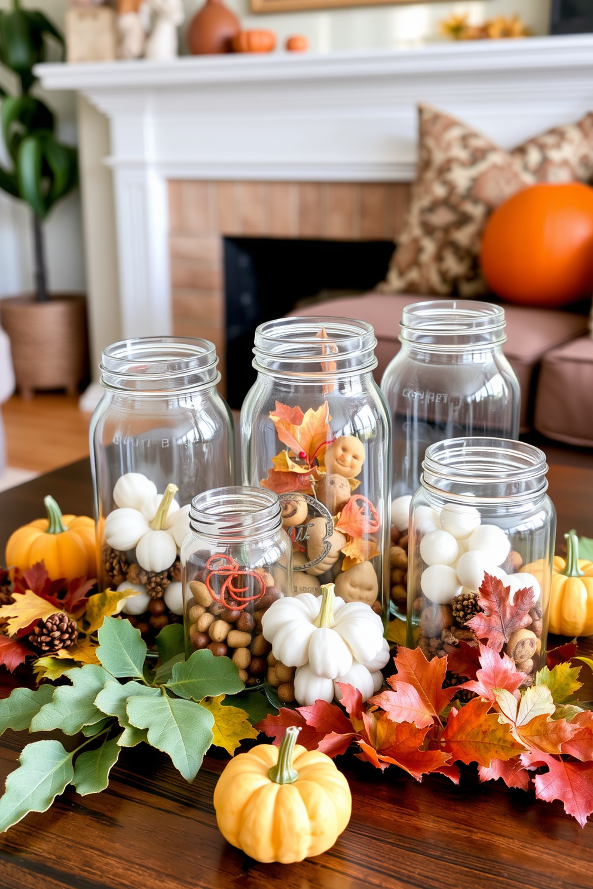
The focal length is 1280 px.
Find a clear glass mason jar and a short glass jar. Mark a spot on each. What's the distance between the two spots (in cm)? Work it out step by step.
Clear glass mason jar: pixel (324, 451), depth ≈ 83.0 cm
Short glass jar: pixel (154, 465), depth ≈ 89.5 cm
Difference across the image ≈ 11.8 cm
Depth difference = 89.5 − 83.0 = 6.5 cm
Distance = √(difference across the image² + depth difference²) = √(11.8² + 6.5²) = 13.5 cm
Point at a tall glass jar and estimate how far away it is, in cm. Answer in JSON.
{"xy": [442, 395], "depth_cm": 93.8}
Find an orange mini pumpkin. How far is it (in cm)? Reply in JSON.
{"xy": [55, 544], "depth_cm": 94.9}
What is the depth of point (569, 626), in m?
0.886
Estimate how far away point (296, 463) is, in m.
0.833
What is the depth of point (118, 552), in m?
0.874
